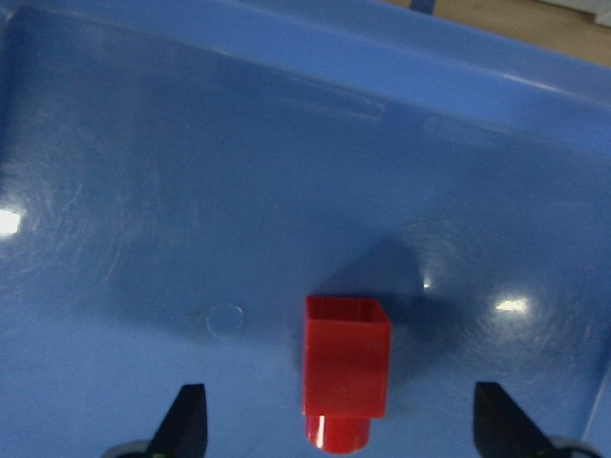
Q1. Give me the depth of the spot at (5, 359).
A1. 191 mm

Q2. Which is farther from the spot the photo was taken from, the spot at (303, 51) or the spot at (154, 371)?
A2. The spot at (154, 371)

Q3. The spot at (117, 25) is how far from the spot at (404, 386)?
A3. 195 mm

Q4. What's the camera's distance to the spot at (404, 386)?
A4. 201 mm

Q5. How far apart are the spot at (303, 51) and the spot at (5, 359) in real space, point to point?
A5. 181 mm

Q6. If I'm looking through this camera, how far away is the spot at (489, 53)?
A6. 151 mm

Q7. Estimate depth: the spot at (117, 25).
A7. 174 mm

